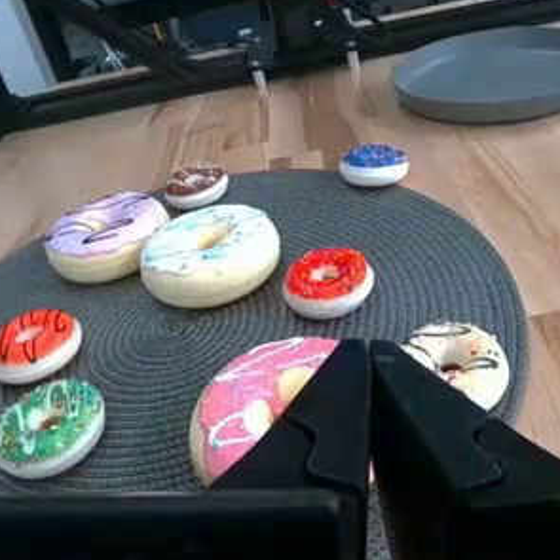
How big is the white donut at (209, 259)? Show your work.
Actual size ≈ 8.0 cm
Opposite edges: (141, 256), (278, 256)
Size in pixels = 278 - 141 = 137 px
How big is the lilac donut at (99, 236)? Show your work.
Actual size ≈ 8.0 cm
Opposite edges: (49, 262), (167, 215)
Size in pixels = √((167 - 49)² + (262 - 215)²) = 127 px
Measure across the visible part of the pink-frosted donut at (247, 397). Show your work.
Actual size ≈ 6.8 cm
Opposite edges: (192, 458), (297, 338)
Size in pixels = √((297 - 192)² + (458 - 338)²) = 159 px
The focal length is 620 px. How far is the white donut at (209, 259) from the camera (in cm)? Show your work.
Distance = focal length × actual size / size in pixels = 620 × 8.0 / 137 = 36.2 cm
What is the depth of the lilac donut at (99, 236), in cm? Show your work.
Distance = focal length × actual size / size in pixels = 620 × 8.0 / 127 = 39.1 cm
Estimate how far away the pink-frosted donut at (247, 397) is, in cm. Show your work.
Distance = focal length × actual size / size in pixels = 620 × 6.8 / 159 = 26.5 cm
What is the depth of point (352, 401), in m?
0.08
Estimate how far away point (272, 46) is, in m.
0.70
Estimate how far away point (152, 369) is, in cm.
32.4
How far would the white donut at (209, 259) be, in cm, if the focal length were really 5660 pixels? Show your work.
Distance = focal length × actual size / size in pixels = 5660 × 8.0 / 137 = 330.5 cm
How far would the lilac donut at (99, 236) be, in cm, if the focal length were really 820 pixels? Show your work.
Distance = focal length × actual size / size in pixels = 820 × 8.0 / 127 = 51.7 cm
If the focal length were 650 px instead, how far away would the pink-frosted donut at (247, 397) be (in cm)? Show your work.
Distance = focal length × actual size / size in pixels = 650 × 6.8 / 159 = 27.8 cm
